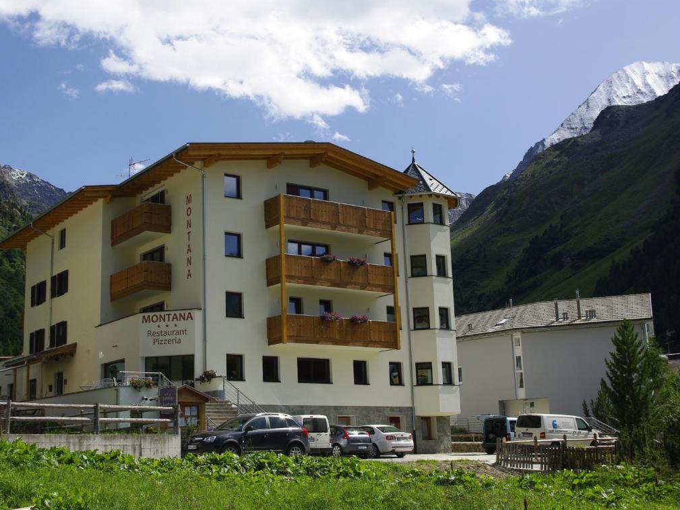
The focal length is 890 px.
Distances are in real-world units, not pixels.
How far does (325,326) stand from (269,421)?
13.3 metres

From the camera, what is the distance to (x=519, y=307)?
7095 cm

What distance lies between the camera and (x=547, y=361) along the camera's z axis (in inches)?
2559

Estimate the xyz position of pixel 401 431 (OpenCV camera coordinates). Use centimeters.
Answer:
(294, 842, 4247)

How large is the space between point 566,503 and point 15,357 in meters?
40.2

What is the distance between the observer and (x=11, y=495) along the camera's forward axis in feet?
45.1

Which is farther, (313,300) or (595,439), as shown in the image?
(313,300)

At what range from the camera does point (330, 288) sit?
45.0m

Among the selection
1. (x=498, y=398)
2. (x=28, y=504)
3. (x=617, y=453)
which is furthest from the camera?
(x=498, y=398)

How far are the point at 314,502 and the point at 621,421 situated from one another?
36.6 meters

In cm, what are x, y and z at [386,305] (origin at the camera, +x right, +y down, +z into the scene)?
(250, 273, 4816)

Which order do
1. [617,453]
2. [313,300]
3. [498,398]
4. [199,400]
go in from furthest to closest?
1. [498,398]
2. [313,300]
3. [199,400]
4. [617,453]

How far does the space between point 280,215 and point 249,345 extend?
21.1ft

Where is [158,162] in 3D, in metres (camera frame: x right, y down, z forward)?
(-8.88, -4.55, 43.53)

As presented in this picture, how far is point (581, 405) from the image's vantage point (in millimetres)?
63540

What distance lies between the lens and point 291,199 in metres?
43.9

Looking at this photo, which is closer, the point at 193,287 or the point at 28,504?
the point at 28,504

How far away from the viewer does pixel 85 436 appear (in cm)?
2287

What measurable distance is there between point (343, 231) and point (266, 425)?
16.8 metres

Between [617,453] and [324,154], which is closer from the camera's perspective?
[617,453]

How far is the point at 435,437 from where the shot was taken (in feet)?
157

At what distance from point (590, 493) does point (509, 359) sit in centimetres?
4687

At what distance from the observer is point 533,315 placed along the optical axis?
68.6 m
